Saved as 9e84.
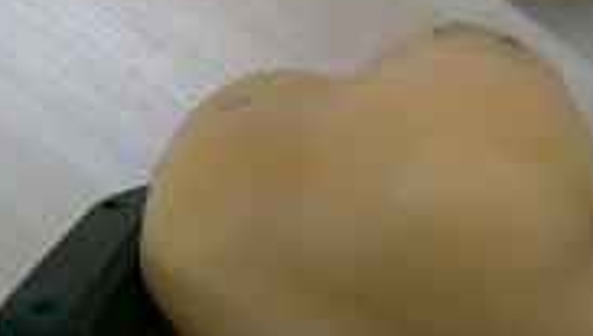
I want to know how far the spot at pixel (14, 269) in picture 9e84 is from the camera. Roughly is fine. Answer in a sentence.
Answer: The estimated depth of the spot at pixel (14, 269) in picture 9e84 from the camera is 188 mm.
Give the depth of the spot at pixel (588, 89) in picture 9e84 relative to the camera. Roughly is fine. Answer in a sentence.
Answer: As far as I can tell, the spot at pixel (588, 89) in picture 9e84 is 158 mm from the camera.
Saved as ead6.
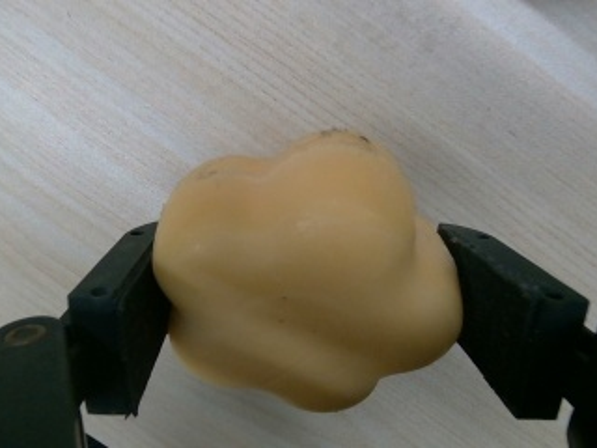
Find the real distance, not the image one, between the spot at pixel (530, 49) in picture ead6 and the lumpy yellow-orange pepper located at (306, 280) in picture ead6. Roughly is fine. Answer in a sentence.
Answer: The spot at pixel (530, 49) in picture ead6 and the lumpy yellow-orange pepper located at (306, 280) in picture ead6 are 100 mm apart.
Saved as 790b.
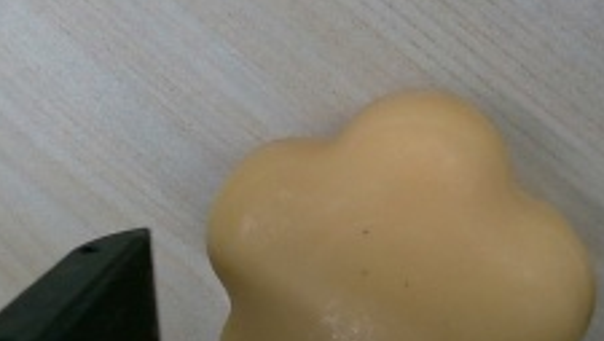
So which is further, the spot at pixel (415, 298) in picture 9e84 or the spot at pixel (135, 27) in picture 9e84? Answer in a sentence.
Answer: Between the spot at pixel (415, 298) in picture 9e84 and the spot at pixel (135, 27) in picture 9e84, the greater distance from the camera belongs to the spot at pixel (135, 27) in picture 9e84.
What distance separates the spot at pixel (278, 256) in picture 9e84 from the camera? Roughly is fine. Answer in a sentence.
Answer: As far as I can tell, the spot at pixel (278, 256) in picture 9e84 is 72 mm from the camera.
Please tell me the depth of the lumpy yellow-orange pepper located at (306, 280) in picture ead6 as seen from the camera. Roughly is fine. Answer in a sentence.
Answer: The camera sees the lumpy yellow-orange pepper located at (306, 280) in picture ead6 at a depth of 70 mm.
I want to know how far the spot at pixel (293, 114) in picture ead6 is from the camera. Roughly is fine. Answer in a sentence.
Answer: The distance from the camera to the spot at pixel (293, 114) in picture ead6 is 123 mm.
